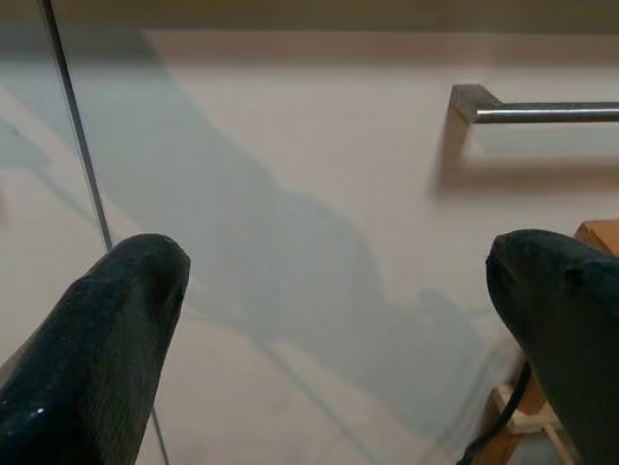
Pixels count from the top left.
Q: Determine whether the surface at column 264, row 320 is positioned at a distance of less than 200 mm from the camera.
A: No
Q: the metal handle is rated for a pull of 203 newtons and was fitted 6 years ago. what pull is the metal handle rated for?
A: 203 newtons
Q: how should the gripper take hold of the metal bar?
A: close the fingers around the bar from either side, then pull gently straight out.
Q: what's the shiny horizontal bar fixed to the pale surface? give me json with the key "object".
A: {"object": "handle"}
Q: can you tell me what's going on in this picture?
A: two dark gripper fingers are reaching toward a pale, flat front with a metal bar on it, and a large shadow falls across the surface. a dark seam runs down the left side, and there's something wooden with a dark cable near it at the lower right.
Q: Camera distance of the surface at column 19, row 170?
A: I'd estimate 243 mm.
Q: Work out which of the steel handle at pixel column 565, row 114 and the cabinet doors at pixel column 311, row 232 is closer to the camera.
A: It looks like the steel handle is nearer.
Q: Which one is closer to the lens, the surface at column 328, row 237 or the surface at column 560, row 297, in this image?
A: Closer: the surface at column 560, row 297
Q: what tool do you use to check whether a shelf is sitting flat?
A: a spirit level
